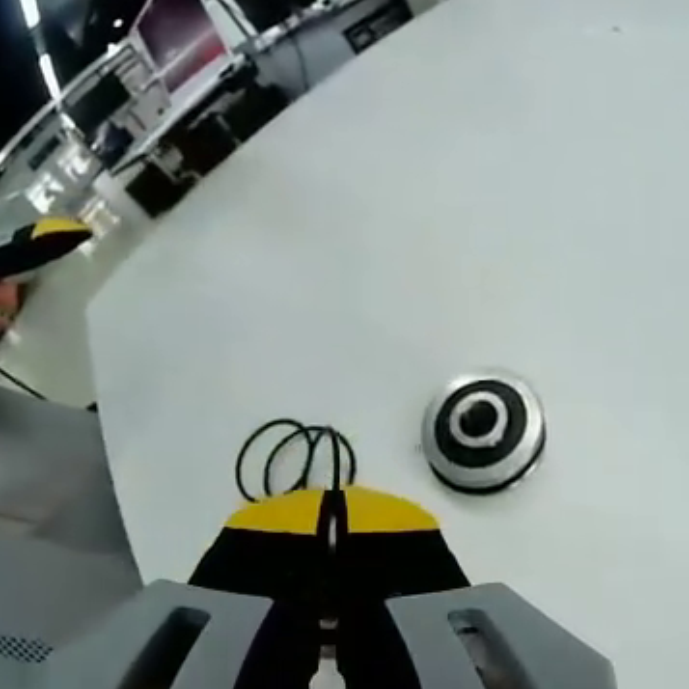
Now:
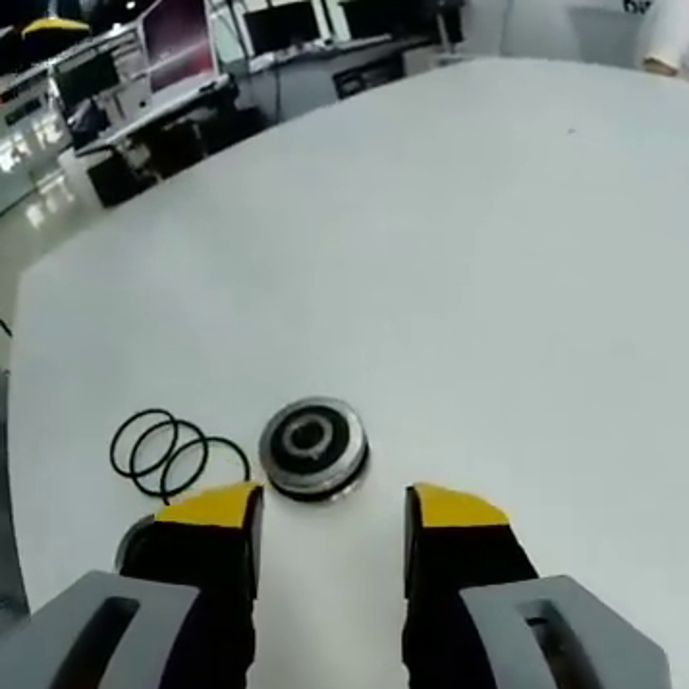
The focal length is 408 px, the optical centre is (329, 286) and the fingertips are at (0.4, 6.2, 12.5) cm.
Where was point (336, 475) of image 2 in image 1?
[519, 460]
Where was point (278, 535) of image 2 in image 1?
[461, 539]
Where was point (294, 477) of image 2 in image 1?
[471, 470]
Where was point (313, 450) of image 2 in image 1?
[489, 436]
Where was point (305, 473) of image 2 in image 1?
[485, 464]
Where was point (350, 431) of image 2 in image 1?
[526, 406]
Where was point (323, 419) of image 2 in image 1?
[493, 397]
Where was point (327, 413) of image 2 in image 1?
[496, 389]
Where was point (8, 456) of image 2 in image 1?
[117, 497]
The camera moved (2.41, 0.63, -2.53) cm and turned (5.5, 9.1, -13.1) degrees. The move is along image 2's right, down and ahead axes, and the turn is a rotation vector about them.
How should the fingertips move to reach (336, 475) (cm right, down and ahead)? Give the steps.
Match in image 1: (519, 460)
Lens distortion: too large to triangulate
Estimated depth ~ 13.3 cm
Right of the camera ~ 0.2 cm
Down from the camera ~ 6.7 cm
From the fingertips = (right, down, depth) - fingertips = (0.2, 6.7, 13.3) - (0.4, 6.2, 12.5) = (-0.2, 0.5, 0.8) cm
If I closed now, would that point be between the fingertips? maybe
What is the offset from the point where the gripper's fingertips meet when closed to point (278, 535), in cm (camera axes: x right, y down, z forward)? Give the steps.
Match in image 1: (461, 539)
Lens distortion: too large to triangulate
Estimated depth ~ 13.3 cm
Right of the camera ~ -1.9 cm
Down from the camera ~ 9.4 cm
From the fingertips = (right, down, depth) - fingertips = (-1.9, 9.4, 13.3) - (0.4, 6.2, 12.5) = (-2.3, 3.2, 0.8) cm
If I closed now, would that point be between the fingertips? no
